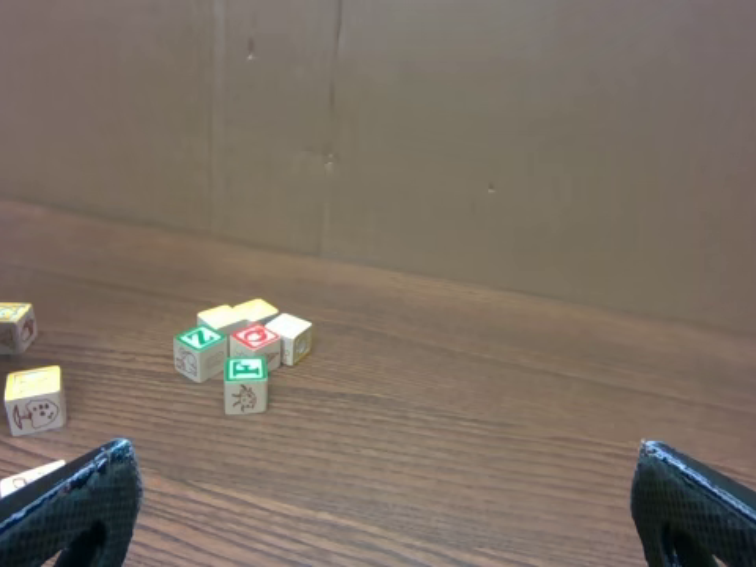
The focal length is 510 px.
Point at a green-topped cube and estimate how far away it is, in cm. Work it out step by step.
Pixel: (200, 344)
Edge pixels: (200, 326), (200, 381)
Apparent size = 381 - 326 = 55 px
True size ≈ 4.4 cm
Distance = focal length · true size / apparent size = 510 · 4.4 / 55 = 40.8 cm
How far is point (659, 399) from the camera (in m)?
0.47
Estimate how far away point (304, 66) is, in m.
0.59
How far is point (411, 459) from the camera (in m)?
0.36
